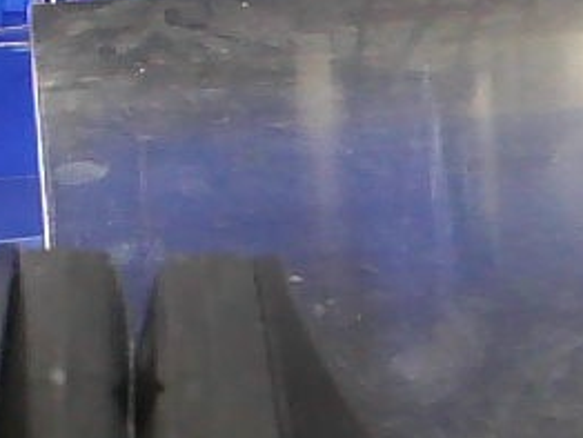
Input: Compare the depth of the spot at x=325, y=16 and the spot at x=441, y=174. Which is farther? Use a full sentence.
Output: Between the spot at x=441, y=174 and the spot at x=325, y=16, the one that lies farther from the camera is the spot at x=325, y=16.
Input: camera to the spot at x=403, y=336 distance pls
Answer in cm. Use a full sentence.
Output: The distance between the camera and the spot at x=403, y=336 comes out to 40.8 centimetres.
Input: camera to the spot at x=123, y=352 distance pls
Answer in cm. Use a full sentence.
Output: In this image, the depth of the spot at x=123, y=352 is roughly 10.4 centimetres.
